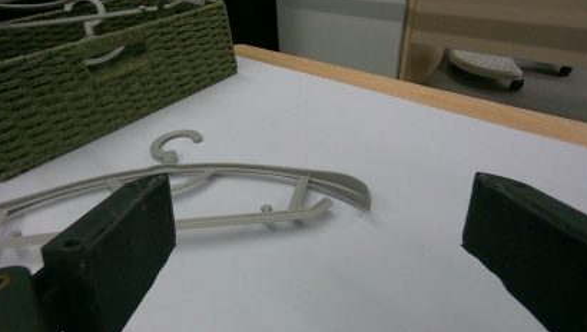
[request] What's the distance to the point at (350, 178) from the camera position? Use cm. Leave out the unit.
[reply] 29.4
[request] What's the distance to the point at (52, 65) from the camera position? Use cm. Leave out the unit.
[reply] 35.7
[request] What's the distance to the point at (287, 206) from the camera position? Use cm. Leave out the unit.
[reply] 30.0
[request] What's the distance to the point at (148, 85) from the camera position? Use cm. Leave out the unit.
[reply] 44.7
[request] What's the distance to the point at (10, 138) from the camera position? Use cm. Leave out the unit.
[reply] 35.2
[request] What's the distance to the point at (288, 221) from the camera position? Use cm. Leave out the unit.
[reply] 28.5
